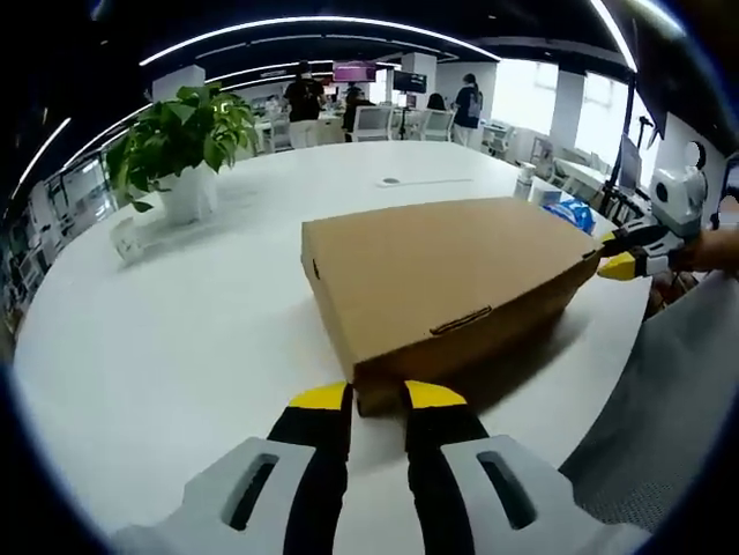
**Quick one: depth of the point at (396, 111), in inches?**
~135.7 inches

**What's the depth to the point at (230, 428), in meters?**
~0.148 meters

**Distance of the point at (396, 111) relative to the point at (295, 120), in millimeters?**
~2014 millimeters

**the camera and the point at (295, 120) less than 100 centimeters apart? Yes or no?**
no

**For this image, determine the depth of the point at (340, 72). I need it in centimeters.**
~237.4 centimeters

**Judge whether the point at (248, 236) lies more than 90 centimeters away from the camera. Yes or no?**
no

